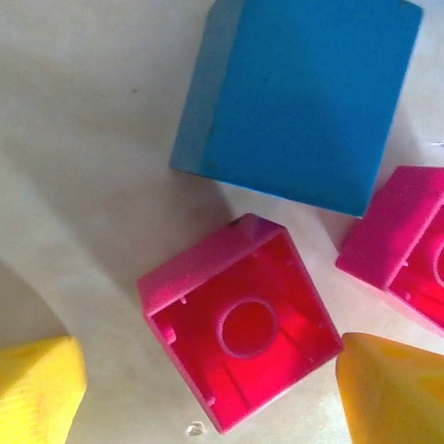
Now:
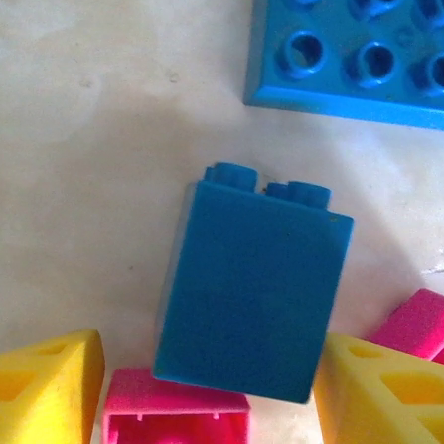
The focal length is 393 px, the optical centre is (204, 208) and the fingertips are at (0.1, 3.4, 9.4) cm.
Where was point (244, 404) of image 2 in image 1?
[280, 226]
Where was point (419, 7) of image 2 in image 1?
out of view
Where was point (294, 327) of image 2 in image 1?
[353, 126]
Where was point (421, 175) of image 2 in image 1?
out of view
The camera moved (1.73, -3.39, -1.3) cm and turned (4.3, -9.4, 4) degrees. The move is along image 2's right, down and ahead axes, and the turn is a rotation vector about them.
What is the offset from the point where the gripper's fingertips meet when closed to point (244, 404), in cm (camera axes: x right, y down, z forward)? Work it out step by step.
In image 1: (280, 226)
Lens distortion: small
Corrected for the turn = (280, 226) rotated by (-4.3, 9.4, -4) degrees = (353, 249)
Shift in y = 249 - 404 = -155 px
Pixels from centre = 249 - 208 = 41 px
Depth = (focal length × move down - pixels from centre × move ahead) / shift = (393 × (-3.39) - 41 × (-1.3)) / (-155) = (-1332.27 - (-53.3)) / (-155) = -1278.97 / (-155) = 8.3 cm
Right of the camera = (x - centre x) × depth / focal length = (244 - 204) × 8.3 / 393 = 0.8 cm
Down from the camera = (y - centre y) × depth / focal length = (404 - 208) × 8.3 / 393 = 4.1 cm
Offset = (right, down, depth) - fingertips = (0.8, 4.1, 8.3) - (0.1, 3.4, 9.4) = (0.7, 0.7, -1.1) cm
If I closed now, would that point be between the fingertips? yes
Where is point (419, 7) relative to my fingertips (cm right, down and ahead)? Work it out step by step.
In image 1: out of view, so can't triangulate
Depth ≈ 8.5 cm
Right of the camera = (x - centre x) × depth / focal length = (419 - 204) × 8.5 / 393 = 4.7 cm
Down from the camera = (y - centre y) × depth / focal length = (7 - 208) × 8.5 / 393 = -4.3 cm
Offset = (right, down, depth) - fingertips = (4.7, -4.3, 8.5) - (0.1, 3.4, 9.4) = (4.6, -7.7, -0.9) cm
If I closed now, would that point be between the fingertips? no
